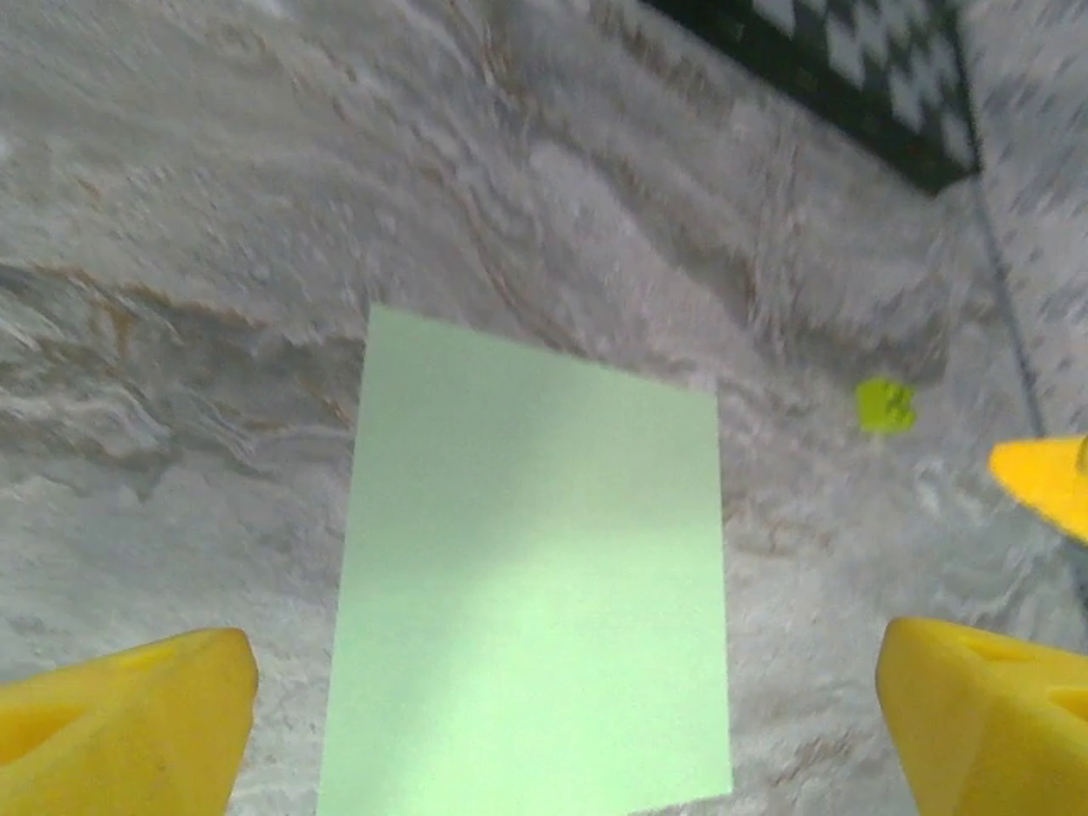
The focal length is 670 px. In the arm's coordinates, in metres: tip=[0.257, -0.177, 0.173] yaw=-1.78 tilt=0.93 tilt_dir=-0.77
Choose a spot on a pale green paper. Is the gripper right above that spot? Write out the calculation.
Pale green paper: at (531, 653)
Where the gripper would land: (278, 633)
Gap right in the picture: about 0.100 m
Gap up in the picture: about -0.008 m
Picture right, in the arm's axes = (cos(yaw), sin(yaw)) = (cos(-1.78), sin(-1.78)) = (-0.208, -0.978)
Picture up, in the arm's axes = (-sin(yaw), cos(yaw)) = (0.978, -0.208)
Move = gap right * picture right + gap up * picture up = 0.100 * (-0.208, -0.978) + (-0.008) * (0.978, -0.208) = (-0.029, -0.096) m
Goal = tip + move = (0.257, -0.177) + (-0.029, -0.096) = (0.228, -0.273) m
Distance to move = sqrt((-0.029)^2 + (-0.096)^2) = 0.100 m
Lined up (within 0.02 m)? 0.100 >= 0.02, so no
